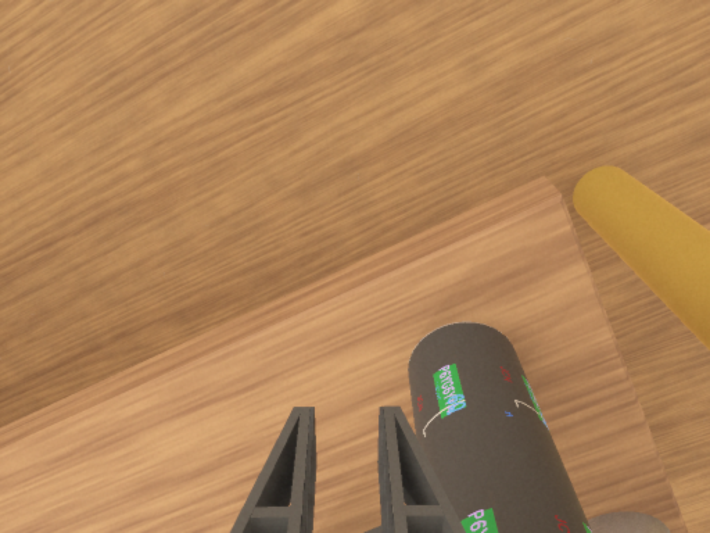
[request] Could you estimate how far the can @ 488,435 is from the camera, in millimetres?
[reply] 196
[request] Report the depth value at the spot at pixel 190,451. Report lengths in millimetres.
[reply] 305
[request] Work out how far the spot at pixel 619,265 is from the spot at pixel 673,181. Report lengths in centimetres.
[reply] 15.5
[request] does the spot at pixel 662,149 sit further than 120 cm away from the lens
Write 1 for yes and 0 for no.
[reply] 0
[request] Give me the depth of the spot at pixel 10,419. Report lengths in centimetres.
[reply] 108.5
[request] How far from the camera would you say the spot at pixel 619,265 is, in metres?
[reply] 0.925
